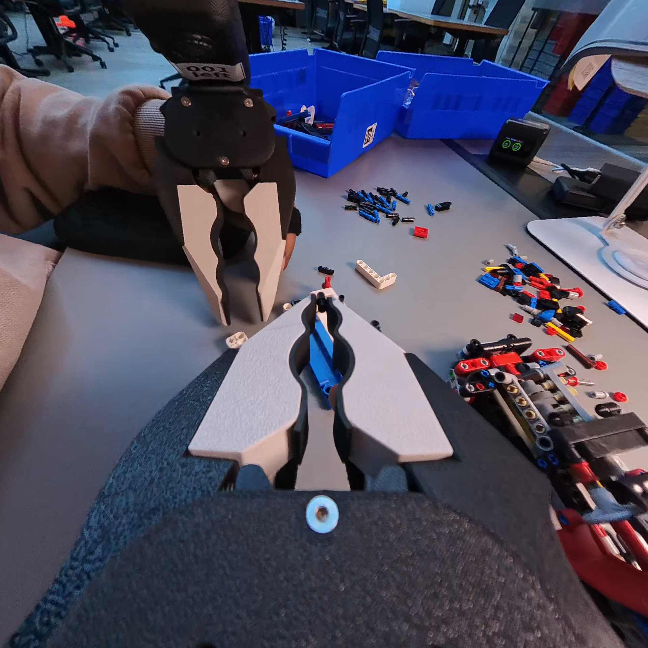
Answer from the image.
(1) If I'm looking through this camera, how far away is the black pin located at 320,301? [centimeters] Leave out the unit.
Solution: 13.5
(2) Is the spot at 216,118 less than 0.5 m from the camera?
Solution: yep
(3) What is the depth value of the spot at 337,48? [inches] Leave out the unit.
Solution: 147.5
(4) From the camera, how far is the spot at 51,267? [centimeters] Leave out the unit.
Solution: 25.0
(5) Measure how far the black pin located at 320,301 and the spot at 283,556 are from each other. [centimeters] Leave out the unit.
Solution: 10.3
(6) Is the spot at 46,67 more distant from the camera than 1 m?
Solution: yep
